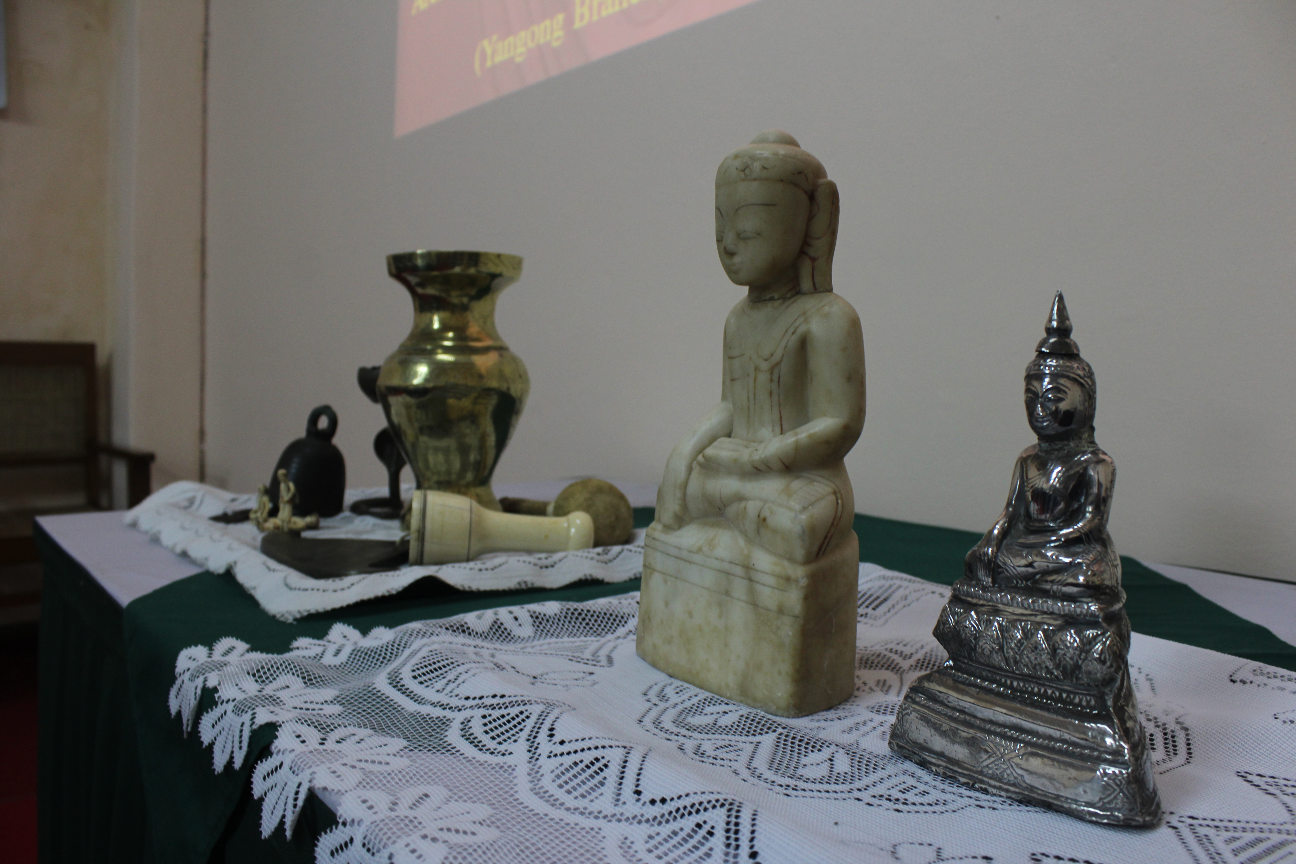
Guess how far the dark bronze bell @ 314,468 is from the lens. (Unit: cm) -> 107.9
Guess how far the brass vase @ 452,372 is from the lens. (Unit: cm) -> 100.8
Guess how far the silver buddha statue @ 1042,626 is from the lens. (Unit: cm) -> 56.2
Guess how far the spot at 926,391 is from the lens. (Unit: cm) -> 122.1
Guess how far the ivory-colored pestle @ 486,530 is from the lens. (Unit: cm) -> 93.4
